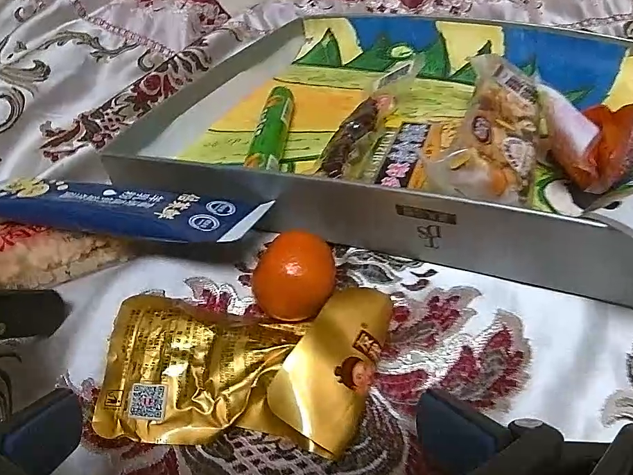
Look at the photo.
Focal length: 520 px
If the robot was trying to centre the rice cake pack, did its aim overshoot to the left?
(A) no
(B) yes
A

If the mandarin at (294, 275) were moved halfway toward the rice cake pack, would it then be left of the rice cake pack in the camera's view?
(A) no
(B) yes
A

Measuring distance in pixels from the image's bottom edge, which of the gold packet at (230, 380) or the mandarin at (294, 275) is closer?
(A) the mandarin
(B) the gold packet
B

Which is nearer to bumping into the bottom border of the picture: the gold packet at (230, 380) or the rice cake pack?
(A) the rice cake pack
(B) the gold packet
B

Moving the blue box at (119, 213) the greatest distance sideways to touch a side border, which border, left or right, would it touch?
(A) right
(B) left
A

